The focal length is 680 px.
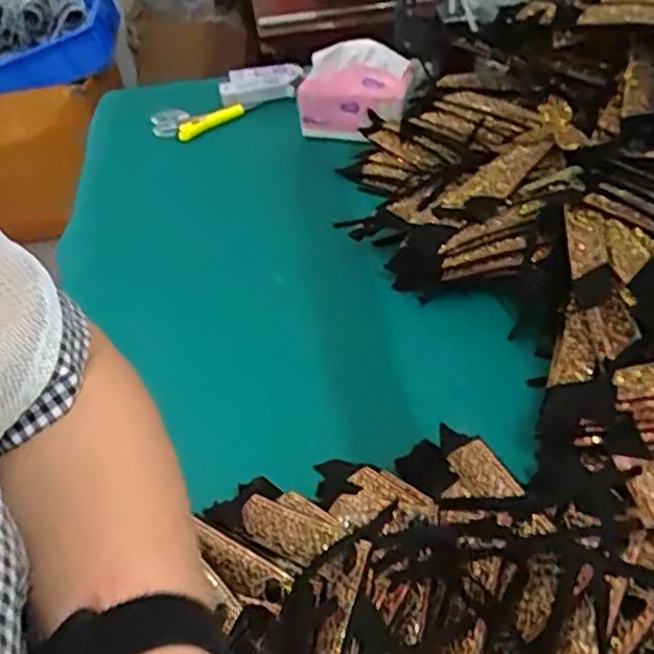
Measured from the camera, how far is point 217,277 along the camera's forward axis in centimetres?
77.4

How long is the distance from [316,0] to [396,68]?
0.56 m

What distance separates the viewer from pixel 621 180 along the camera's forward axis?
62.4cm

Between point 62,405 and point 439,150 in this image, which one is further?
point 439,150

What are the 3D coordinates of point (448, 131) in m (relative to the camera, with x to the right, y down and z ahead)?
(0.139, -0.223, 0.778)

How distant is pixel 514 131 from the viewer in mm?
730

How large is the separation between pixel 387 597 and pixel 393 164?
557 millimetres

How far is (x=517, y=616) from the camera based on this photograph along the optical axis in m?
0.39

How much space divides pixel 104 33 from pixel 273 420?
61.00 inches

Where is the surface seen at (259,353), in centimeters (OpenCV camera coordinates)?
(-7.0, 2.8, 70.5)

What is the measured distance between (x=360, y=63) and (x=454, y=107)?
0.18 metres

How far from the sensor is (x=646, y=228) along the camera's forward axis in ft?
2.02

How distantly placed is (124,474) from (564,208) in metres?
0.49

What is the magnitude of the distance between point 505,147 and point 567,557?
1.481 feet

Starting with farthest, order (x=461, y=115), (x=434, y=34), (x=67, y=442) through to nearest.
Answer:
(x=434, y=34) > (x=461, y=115) > (x=67, y=442)

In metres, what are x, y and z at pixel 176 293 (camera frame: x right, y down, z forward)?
(-0.171, -0.039, 0.775)

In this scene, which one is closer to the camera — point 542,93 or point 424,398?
point 424,398

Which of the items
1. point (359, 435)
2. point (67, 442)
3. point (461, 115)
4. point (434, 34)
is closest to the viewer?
point (67, 442)

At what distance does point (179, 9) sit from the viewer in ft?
6.57

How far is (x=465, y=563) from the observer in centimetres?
40.8

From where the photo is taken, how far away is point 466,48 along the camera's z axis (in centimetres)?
81.0

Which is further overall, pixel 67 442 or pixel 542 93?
pixel 542 93

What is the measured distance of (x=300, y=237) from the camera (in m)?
0.79
